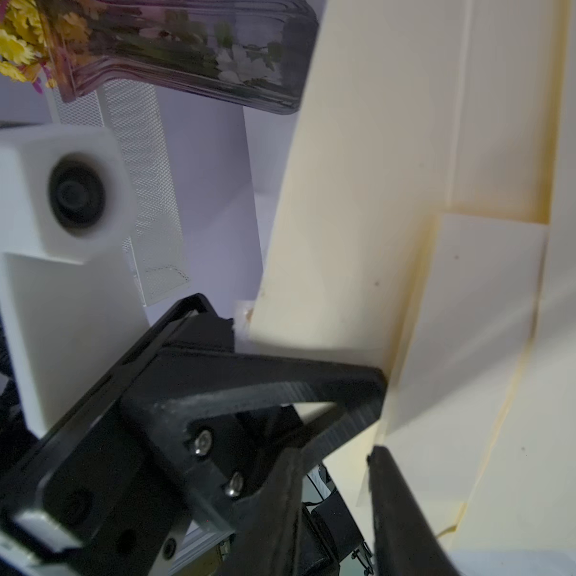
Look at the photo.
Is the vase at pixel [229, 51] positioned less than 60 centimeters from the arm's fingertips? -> yes
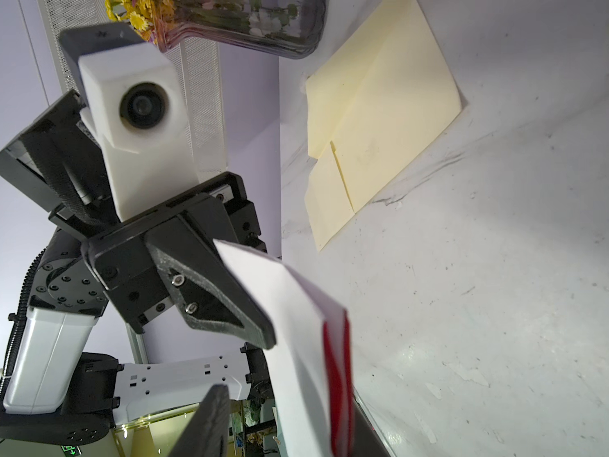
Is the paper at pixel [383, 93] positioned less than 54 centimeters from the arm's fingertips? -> yes
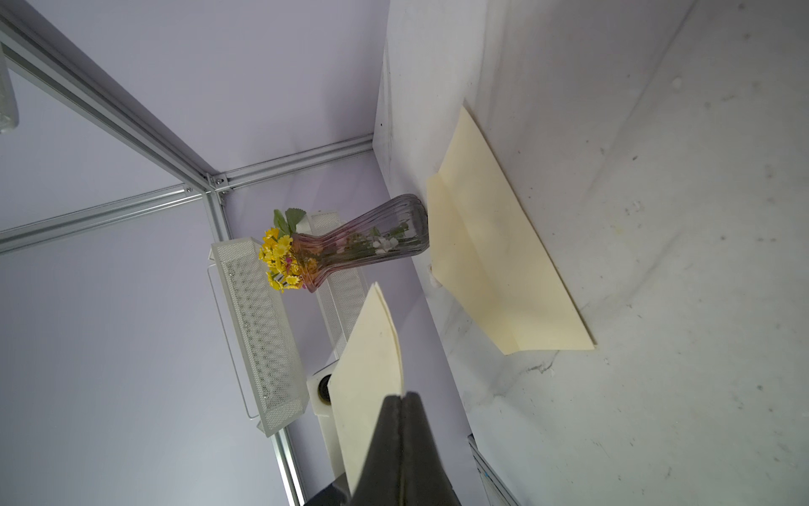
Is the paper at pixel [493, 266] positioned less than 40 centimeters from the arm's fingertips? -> yes
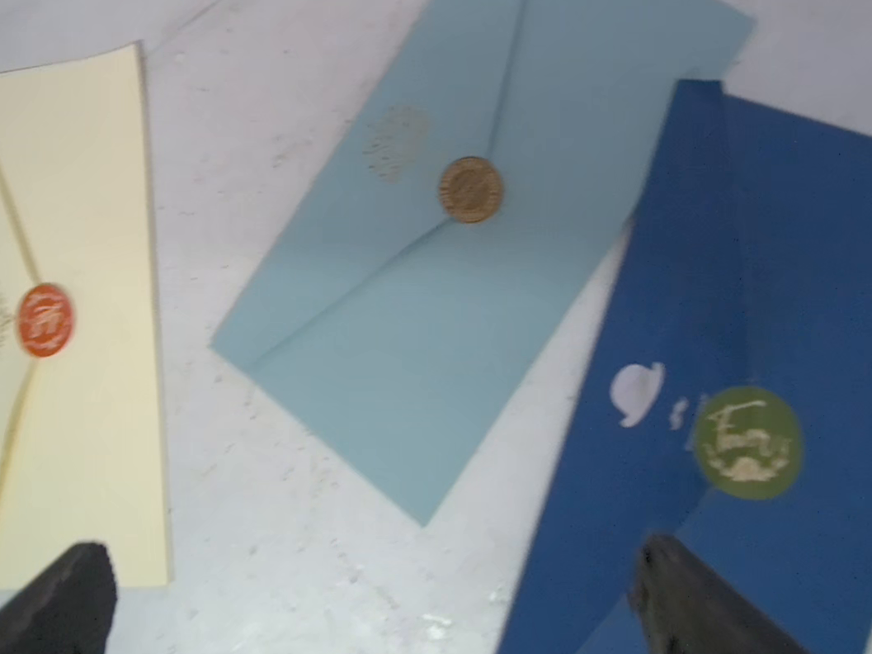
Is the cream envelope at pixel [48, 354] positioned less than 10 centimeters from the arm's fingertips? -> no
